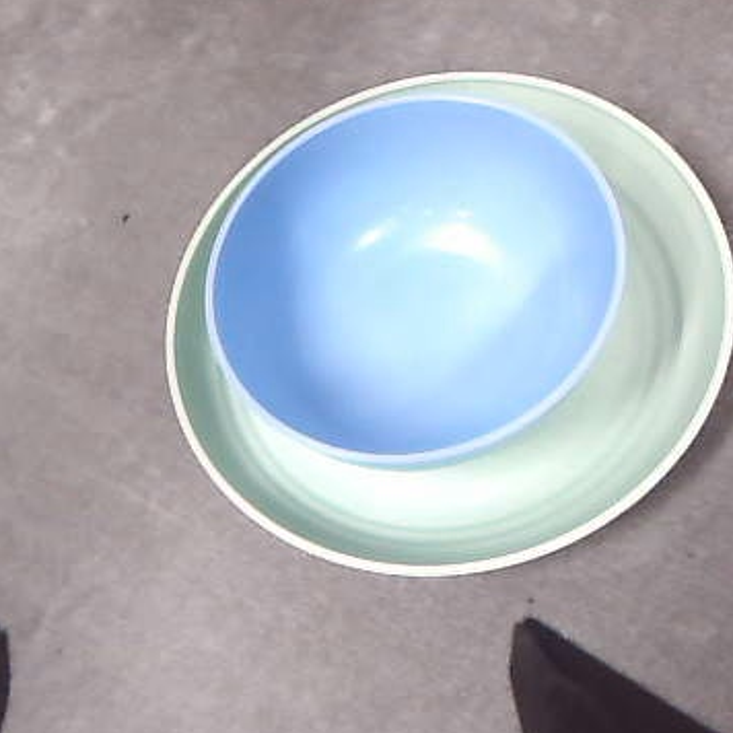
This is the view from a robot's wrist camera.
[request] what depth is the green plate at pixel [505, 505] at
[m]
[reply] 0.323 m
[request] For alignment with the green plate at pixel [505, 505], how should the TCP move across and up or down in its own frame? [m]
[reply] 0.085 m to the right, 0.070 m down
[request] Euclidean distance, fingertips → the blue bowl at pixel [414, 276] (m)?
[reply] 0.275 m
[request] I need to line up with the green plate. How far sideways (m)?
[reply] 0.085 m to the right
